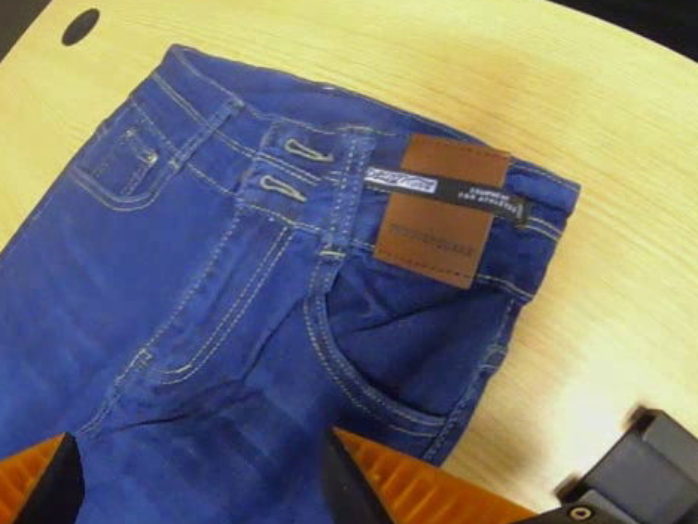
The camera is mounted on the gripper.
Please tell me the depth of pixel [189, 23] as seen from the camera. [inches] 12.8 in.
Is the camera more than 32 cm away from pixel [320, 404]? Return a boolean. False
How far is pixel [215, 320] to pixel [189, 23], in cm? 27.7 cm.
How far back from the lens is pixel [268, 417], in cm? 20.1 cm.
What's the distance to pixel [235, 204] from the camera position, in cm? 23.6 cm.
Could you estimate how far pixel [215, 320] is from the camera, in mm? 226 mm.
